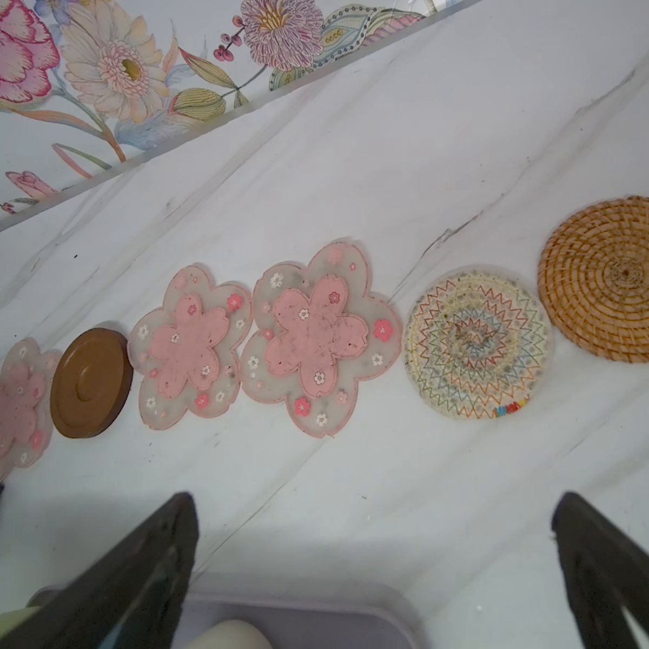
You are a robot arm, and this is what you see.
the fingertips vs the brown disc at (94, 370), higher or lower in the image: lower
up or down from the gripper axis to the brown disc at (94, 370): down
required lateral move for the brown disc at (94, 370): left
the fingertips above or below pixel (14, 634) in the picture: above
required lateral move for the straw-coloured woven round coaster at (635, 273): right
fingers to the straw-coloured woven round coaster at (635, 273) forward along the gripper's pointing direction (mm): 159
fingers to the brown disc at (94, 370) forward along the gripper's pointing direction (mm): 261
